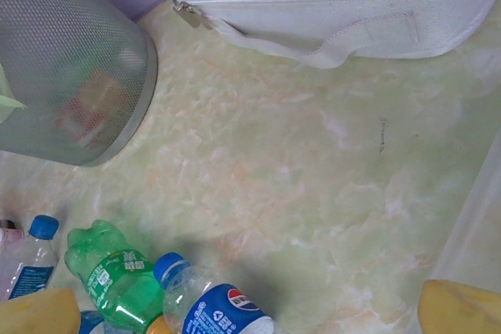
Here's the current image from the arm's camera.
Name the horizontal side of the blue-labelled bottle located at (221, 325), as seen in the picture, where the gripper is.
right

In the image, to move the blue-labelled bottle located at (221, 325) to the bin located at (63, 61), is the direction down or up?
up

Is the gripper to the right of the bin located at (63, 61)?
yep

